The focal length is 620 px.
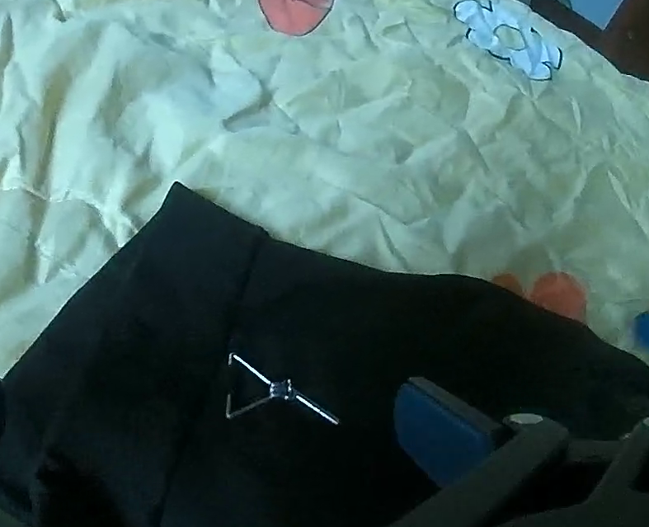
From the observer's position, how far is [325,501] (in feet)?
0.602

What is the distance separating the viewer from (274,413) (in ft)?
0.645

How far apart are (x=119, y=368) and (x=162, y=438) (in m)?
0.027

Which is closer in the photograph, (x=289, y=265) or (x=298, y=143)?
(x=289, y=265)

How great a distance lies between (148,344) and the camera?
19.4 centimetres

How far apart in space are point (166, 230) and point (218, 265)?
0.024 metres

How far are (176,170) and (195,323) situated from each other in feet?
0.269

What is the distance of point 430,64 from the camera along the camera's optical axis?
0.389m

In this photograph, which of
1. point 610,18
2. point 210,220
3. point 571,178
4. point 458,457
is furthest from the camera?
point 610,18

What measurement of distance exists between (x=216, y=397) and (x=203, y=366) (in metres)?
0.012

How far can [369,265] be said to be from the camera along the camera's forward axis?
0.251 m

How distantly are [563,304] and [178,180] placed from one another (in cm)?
19.7

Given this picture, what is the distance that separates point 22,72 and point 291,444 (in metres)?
0.205

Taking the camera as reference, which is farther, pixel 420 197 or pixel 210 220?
pixel 420 197

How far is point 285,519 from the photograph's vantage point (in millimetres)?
176

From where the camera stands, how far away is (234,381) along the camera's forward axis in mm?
198

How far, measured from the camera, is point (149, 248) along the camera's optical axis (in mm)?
217

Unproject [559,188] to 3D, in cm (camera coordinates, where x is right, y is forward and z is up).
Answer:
(14.7, 35.9, 4.4)

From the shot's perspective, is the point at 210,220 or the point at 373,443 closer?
the point at 373,443

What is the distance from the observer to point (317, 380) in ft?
0.688

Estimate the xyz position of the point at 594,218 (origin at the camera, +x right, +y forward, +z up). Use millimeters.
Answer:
(170, 357, 26)

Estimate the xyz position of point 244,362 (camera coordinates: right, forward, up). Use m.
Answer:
(-0.026, 0.204, -0.033)

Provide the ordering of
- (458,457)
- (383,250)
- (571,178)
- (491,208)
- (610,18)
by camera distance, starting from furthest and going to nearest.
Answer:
(610,18) > (571,178) > (491,208) > (383,250) > (458,457)
